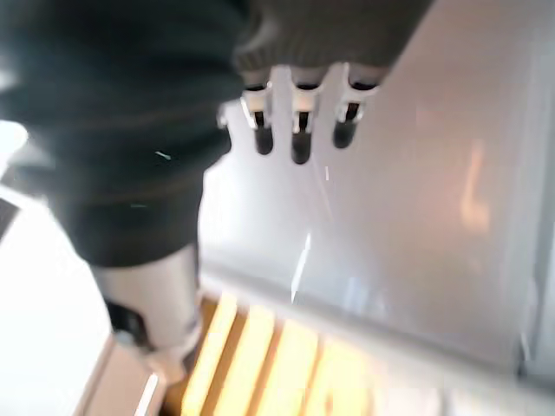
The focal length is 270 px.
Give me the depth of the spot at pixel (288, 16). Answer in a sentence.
Seen from the camera, the spot at pixel (288, 16) lies at a depth of 2.5 inches.
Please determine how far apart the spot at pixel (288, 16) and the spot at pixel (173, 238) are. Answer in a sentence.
The spot at pixel (288, 16) and the spot at pixel (173, 238) sit about 2.3 inches from each other.
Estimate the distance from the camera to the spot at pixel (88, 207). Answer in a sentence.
The depth of the spot at pixel (88, 207) is 2.2 inches.
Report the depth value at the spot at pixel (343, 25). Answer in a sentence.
As far as I can tell, the spot at pixel (343, 25) is 2.7 inches from the camera.
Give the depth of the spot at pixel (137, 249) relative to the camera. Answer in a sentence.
The estimated depth of the spot at pixel (137, 249) from the camera is 2.4 inches.
